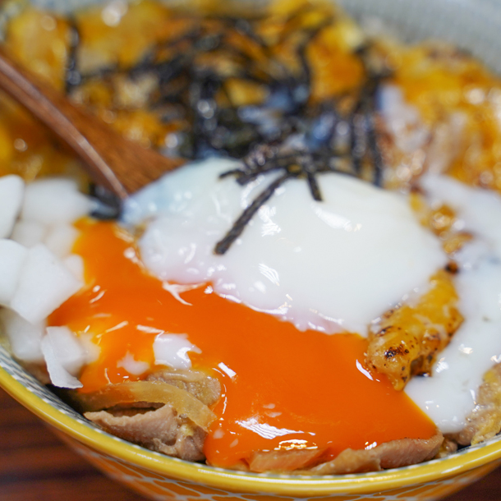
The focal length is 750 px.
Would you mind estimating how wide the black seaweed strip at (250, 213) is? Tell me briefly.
Just about 0.002 meters.
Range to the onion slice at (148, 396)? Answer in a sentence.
I'd say 0.139 meters.
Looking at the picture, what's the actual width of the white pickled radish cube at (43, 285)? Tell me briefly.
Maybe 0.011 meters.
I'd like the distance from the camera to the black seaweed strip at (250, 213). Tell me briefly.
About 0.155 meters from the camera.
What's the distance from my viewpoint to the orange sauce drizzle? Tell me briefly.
About 0.143 meters from the camera.
